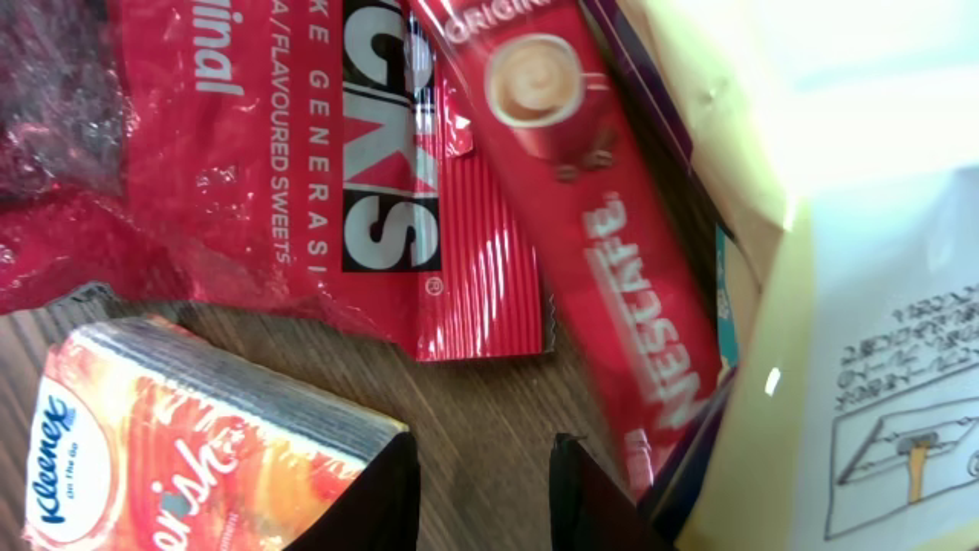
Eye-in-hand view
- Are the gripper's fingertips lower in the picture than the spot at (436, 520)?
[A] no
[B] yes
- A
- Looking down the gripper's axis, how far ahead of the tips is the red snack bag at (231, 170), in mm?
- 14 millimeters.
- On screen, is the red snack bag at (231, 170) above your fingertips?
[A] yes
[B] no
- A
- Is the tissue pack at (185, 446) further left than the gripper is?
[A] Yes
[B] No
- A
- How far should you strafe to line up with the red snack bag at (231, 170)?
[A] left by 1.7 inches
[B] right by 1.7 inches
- A
